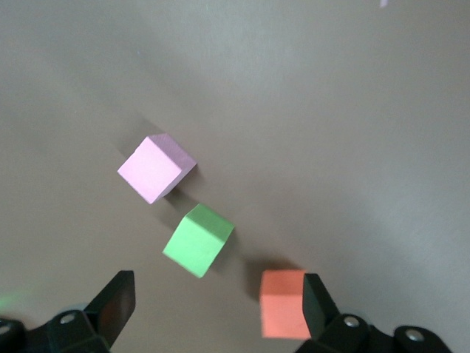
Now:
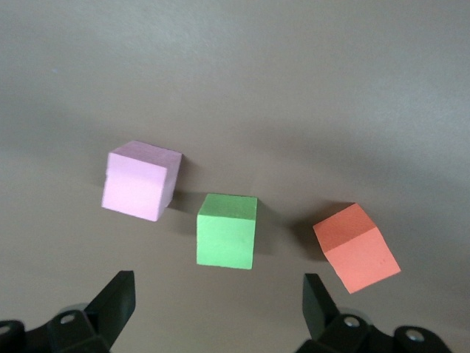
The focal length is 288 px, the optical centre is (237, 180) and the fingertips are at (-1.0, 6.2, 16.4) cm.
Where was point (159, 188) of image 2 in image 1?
[167, 181]
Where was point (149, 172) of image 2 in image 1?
[166, 165]
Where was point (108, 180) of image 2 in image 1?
[132, 155]
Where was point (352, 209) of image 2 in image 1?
[299, 273]
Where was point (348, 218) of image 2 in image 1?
[292, 279]
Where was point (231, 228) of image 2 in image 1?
[203, 239]
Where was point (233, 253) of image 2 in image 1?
[194, 258]
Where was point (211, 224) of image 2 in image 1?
[190, 228]
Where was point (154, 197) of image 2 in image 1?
[160, 186]
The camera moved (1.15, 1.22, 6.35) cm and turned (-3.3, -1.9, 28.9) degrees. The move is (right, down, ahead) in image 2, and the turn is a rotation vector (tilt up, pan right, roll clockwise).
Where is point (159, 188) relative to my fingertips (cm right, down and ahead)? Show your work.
In image 1: (167, 181)
Lens distortion: small
Without the rotation = (167, 181) rotated by (3.3, 1.9, -28.9) degrees = (182, 196)
Disparity in x = 182 - 159 = 23 px
Pixels from centre = 182 - 237 = -55 px
Depth = (focal length * move right - pixels from centre * move ahead) / disparity = (288 * 1.15 - (-55) * 6.35) / 23 = (331.2 - (-349.25)) / 23 = 680.45 / 23 = 29.6 cm
Right of the camera = (x - centre x) * depth / focal length = (159 - 237) * 29.6 / 288 = -8.0 cm
Down from the camera = (y - centre y) * depth / focal length = (188 - 180) * 29.6 / 288 = 0.8 cm
Offset = (right, down, depth) - fingertips = (-8.0, 0.8, 29.6) - (-1.0, 6.2, 16.4) = (-7.0, -5.4, 13.2) cm
Between the fingers? no
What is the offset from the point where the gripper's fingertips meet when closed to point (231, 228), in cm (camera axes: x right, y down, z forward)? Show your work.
In image 1: (203, 239)
Lens distortion: small
Without the rotation = (203, 239) rotated by (3.3, 1.9, -28.9) degrees = (241, 229)
Disparity in x = 241 - 231 = 10 px
Pixels from centre = 241 - 237 = 4 px
Depth = (focal length * move right - pixels from centre * move ahead) / disparity = (288 * 1.15 - 4 * 6.35) / 10 = (331.2 - 25.4) / 10 = 305.8 / 10 = 30.6 cm
Right of the camera = (x - centre x) * depth / focal length = (231 - 237) * 30.6 / 288 = -0.6 cm
Down from the camera = (y - centre y) * depth / focal length = (228 - 180) * 30.6 / 288 = 5.1 cm
Offset = (right, down, depth) - fingertips = (-0.6, 5.1, 30.6) - (-1.0, 6.2, 16.4) = (0.4, -1.1, 14.2) cm
Between the fingers? no
